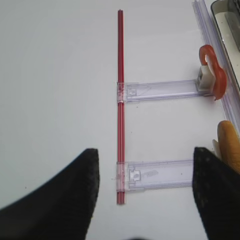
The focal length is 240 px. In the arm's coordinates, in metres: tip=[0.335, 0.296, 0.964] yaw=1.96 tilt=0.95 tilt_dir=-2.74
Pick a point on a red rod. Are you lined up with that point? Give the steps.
Red rod: at (120, 100)
Where the gripper would land if lowered vertically: (147, 226)
Error right in the image ≈ -0.041 m
Error up in the image ≈ 0.187 m
Image right, in the arm's axes = (cos(yaw), sin(yaw)) = (cos(1.96), sin(1.96)) = (-0.379, 0.925)
Image up, in the arm's axes = (-sin(yaw), cos(yaw)) = (-0.925, -0.379)
Move = error right · image right + error up · image up = -0.041 · (-0.379, 0.925) + 0.187 · (-0.925, -0.379) = (-0.157, -0.109) m
Target = tip + move = (0.335, 0.296) + (-0.157, -0.109) = (0.178, 0.187) m
Length of the move = √((-0.157)² + (-0.109)²) = 0.191 m
Lined up (within 0.02 m)? 0.191 ≥ 0.02, so no
